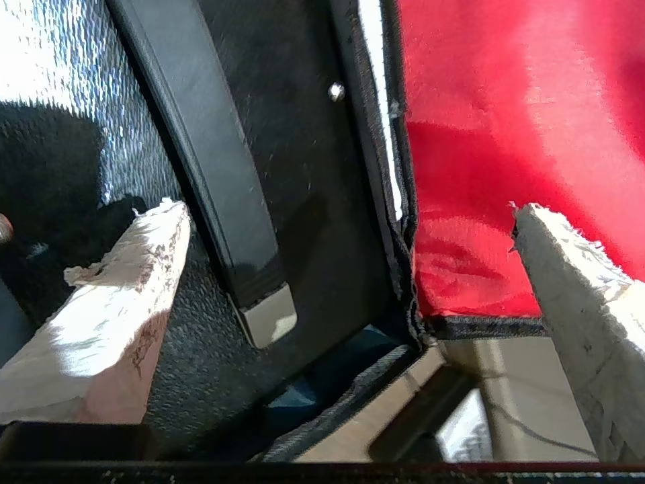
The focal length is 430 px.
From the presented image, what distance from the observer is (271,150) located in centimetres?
19.8

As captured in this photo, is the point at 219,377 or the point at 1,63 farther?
the point at 219,377

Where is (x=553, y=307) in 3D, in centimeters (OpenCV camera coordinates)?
(5.5, 1.6, 10.1)

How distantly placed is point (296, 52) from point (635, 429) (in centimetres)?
18.7

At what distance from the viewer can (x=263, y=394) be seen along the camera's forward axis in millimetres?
223

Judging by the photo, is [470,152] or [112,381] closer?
[112,381]

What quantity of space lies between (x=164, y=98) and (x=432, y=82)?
0.131 metres

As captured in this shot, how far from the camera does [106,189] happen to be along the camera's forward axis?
0.525 ft

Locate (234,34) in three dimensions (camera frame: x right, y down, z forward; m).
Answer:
(-0.037, -0.088, 0.180)

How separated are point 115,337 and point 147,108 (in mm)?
116

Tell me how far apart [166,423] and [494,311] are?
0.589ft

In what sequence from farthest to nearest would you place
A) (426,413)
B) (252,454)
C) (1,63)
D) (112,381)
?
(426,413), (252,454), (1,63), (112,381)

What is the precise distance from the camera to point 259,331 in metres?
0.201

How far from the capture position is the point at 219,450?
0.208 meters

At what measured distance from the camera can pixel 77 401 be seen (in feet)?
0.207

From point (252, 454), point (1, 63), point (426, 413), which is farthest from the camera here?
point (426, 413)

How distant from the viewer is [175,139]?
0.506 ft

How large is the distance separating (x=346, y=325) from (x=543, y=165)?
5.25 inches

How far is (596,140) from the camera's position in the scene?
19.8cm

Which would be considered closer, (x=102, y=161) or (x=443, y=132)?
(x=102, y=161)

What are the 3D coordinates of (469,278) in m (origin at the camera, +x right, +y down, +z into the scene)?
(0.084, 0.021, 0.244)

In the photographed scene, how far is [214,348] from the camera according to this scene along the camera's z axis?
20.2 centimetres

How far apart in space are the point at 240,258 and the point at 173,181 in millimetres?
41
